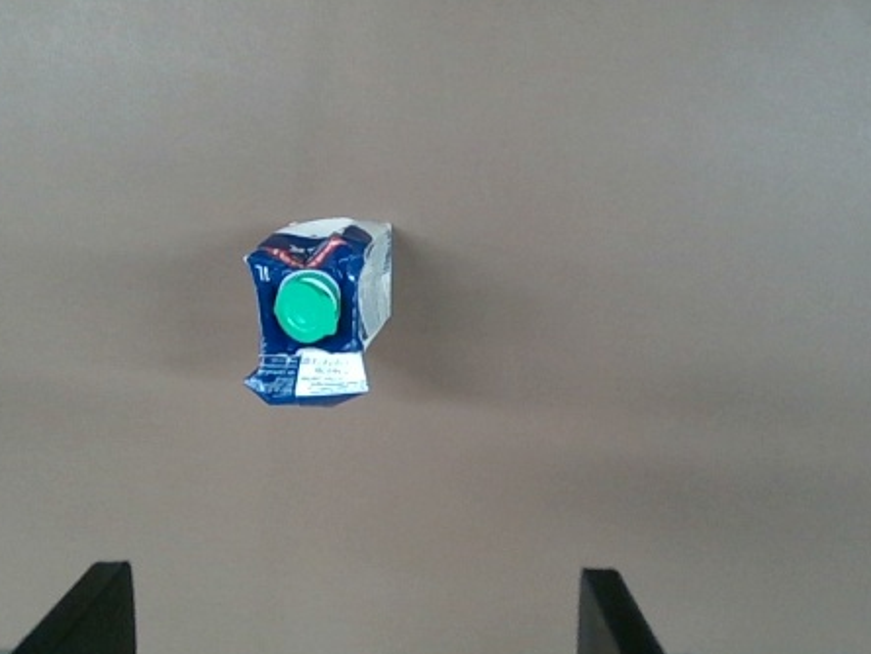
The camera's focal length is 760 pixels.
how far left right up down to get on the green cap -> Adjust 4 cm to the left and 4 cm up.
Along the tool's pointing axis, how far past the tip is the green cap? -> It's 21 cm.
